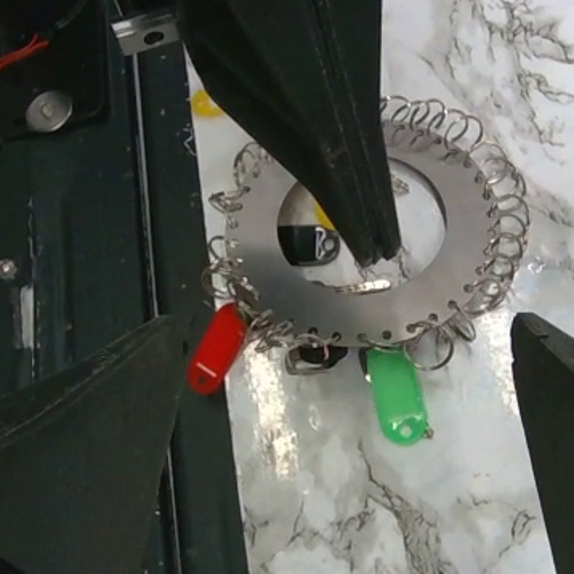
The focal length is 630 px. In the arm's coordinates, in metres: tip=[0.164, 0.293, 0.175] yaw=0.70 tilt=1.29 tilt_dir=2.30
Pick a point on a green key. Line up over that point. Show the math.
Green key: at (392, 372)
Spot straight below the gripper: (391, 425)
Error right in the picture ≈ 0.001 m
Error up in the picture ≈ 0.023 m
Picture right, in the arm's axes = (cos(yaw), sin(yaw)) = (cos(0.70), sin(0.70)) = (0.765, 0.644)
Picture up, in the arm's axes = (-sin(yaw), cos(yaw)) = (-0.644, 0.765)
Move = error right * picture right + error up * picture up = 0.001 * (0.765, 0.644) + 0.023 * (-0.644, 0.765) = (-0.014, 0.018) m
New position = tip + move = (0.164, 0.293) + (-0.014, 0.018) = (0.150, 0.311) m
Distance to move = sqrt((-0.014)^2 + 0.018^2) = 0.023 m
Lined up before the move (within 0.02 m)? 0.023 >= 0.02, so no
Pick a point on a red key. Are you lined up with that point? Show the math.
Red key: at (217, 351)
Spot straight below the gripper: (391, 425)
Error right in the picture ≈ -0.088 m
Error up in the picture ≈ 0.039 m
Picture right, in the arm's axes = (cos(yaw), sin(yaw)) = (cos(0.70), sin(0.70)) = (0.765, 0.644)
Picture up, in the arm's axes = (-sin(yaw), cos(yaw)) = (-0.644, 0.765)
Move = error right * picture right + error up * picture up = -0.088 * (0.765, 0.644) + 0.039 * (-0.644, 0.765) = (-0.092, -0.027) m
New position = tip + move = (0.164, 0.293) + (-0.092, -0.027) = (0.072, 0.266) m
Distance to move = sqrt((-0.092)^2 + (-0.027)^2) = 0.096 m
Lined up (within 0.02 m)? 0.096 >= 0.02, so no
